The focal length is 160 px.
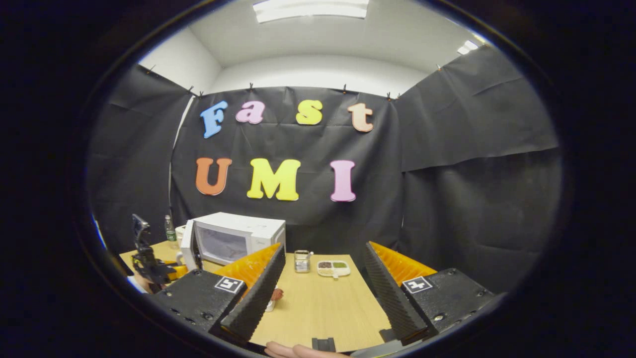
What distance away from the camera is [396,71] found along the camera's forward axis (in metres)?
1.370

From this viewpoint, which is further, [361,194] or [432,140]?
[361,194]

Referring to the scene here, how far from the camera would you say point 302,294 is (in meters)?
0.461

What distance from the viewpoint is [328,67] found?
1.348 metres

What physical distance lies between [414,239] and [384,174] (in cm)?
52.8

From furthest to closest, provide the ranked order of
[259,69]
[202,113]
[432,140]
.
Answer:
[259,69] > [202,113] > [432,140]

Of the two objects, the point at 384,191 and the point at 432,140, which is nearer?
the point at 432,140

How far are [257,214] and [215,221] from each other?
35.9cm

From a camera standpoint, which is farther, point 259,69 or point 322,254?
point 259,69

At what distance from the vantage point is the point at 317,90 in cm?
111.1

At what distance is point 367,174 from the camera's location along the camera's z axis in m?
1.021

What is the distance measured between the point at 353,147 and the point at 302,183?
437mm

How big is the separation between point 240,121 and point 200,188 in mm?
638

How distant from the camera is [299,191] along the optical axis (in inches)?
39.60

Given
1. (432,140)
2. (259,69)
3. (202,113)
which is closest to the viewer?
(432,140)

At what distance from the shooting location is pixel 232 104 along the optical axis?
1.017 meters

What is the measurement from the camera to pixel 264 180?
1015 millimetres

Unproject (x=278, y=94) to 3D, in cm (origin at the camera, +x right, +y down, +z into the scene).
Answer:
(-34.6, -83.0, 110.5)

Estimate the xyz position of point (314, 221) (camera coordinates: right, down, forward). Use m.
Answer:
(-0.032, 0.274, 0.979)

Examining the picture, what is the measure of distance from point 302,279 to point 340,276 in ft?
0.565

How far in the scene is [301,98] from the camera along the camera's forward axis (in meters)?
1.098

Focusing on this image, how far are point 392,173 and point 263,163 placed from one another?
884 mm

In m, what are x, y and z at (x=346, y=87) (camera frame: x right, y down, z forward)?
(0.239, -0.966, 1.179)
